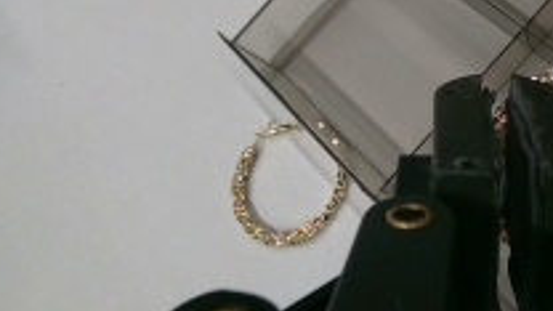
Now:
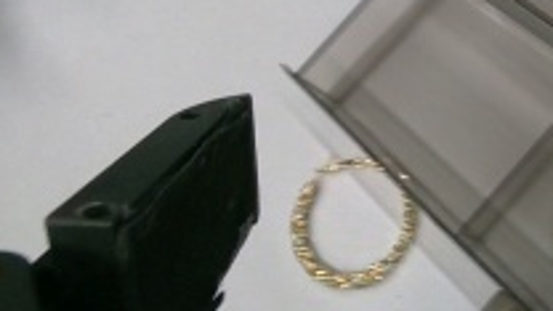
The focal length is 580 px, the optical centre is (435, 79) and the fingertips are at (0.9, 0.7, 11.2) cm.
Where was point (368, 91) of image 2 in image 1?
[307, 59]
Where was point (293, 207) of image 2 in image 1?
[234, 169]
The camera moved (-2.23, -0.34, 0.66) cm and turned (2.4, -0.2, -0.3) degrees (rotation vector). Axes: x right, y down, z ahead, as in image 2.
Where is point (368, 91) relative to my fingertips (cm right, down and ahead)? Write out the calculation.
Same point in image 1: (307, 59)
Lens distortion: small
With the camera's turn undone = (307, 59) rotated by (-2.4, 0.2, 0.3) degrees = (309, 83)
Parallax in x = 309 - 368 = -59 px
Pixels from centre = 309 - 435 = -126 px
Depth = (focal length × move right - pixels from centre × move ahead) / parallax = (580 × (-2.23) - (-126) × 0.66) / (-59) = (-1293.4 - (-83.16)) / (-59) = -1210.24 / (-59) = 20.5 cm
Right of the camera = (x - centre x) × depth / focal length = (368 - 435) × 20.5 / 580 = -2.4 cm
Down from the camera = (y - centre y) × depth / focal length = (91 - 79) × 20.5 / 580 = 0.4 cm
From the fingertips = (right, down, depth) - fingertips = (-2.4, 0.4, 20.5) - (0.9, 0.7, 11.2) = (-3.3, -0.3, 9.3) cm
Between the fingers? no
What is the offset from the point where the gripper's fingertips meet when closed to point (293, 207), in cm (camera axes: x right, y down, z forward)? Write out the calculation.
Same point in image 1: (234, 169)
Lens distortion: small
With the camera's turn undone = (234, 169) rotated by (-2.4, 0.2, 0.3) degrees = (234, 193)
Parallax in x = 234 - 293 = -59 px
Pixels from centre = 234 - 435 = -201 px
Depth = (focal length × move right - pixels from centre × move ahead) / parallax = (580 × (-2.23) - (-201) × 0.66) / (-59) = (-1293.4 - (-132.66)) / (-59) = -1160.74 / (-59) = 19.7 cm
Right of the camera = (x - centre x) × depth / focal length = (293 - 435) × 19.7 / 580 = -4.8 cm
Down from the camera = (y - centre y) × depth / focal length = (207 - 79) × 19.7 / 580 = 4.3 cm
From the fingertips = (right, down, depth) - fingertips = (-4.8, 4.3, 19.7) - (0.9, 0.7, 11.2) = (-5.7, 3.6, 8.5) cm
Between the fingers? no
